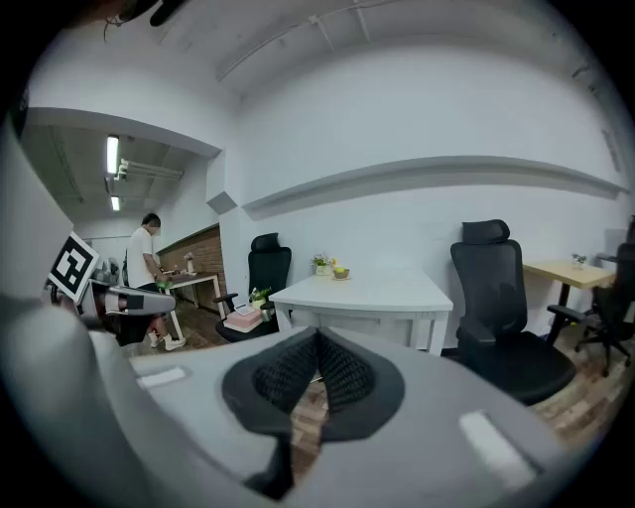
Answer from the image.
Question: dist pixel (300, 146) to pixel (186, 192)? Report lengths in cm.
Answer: 245.8 centimeters

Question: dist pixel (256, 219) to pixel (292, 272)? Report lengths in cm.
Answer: 68.7 centimeters

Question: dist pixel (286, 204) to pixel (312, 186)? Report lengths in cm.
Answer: 32.4 centimeters

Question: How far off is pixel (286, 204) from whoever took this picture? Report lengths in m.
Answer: 1.328 meters

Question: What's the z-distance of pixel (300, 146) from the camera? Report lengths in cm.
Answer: 105.7 centimeters

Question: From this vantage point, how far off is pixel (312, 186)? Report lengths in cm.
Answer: 113.9 centimeters

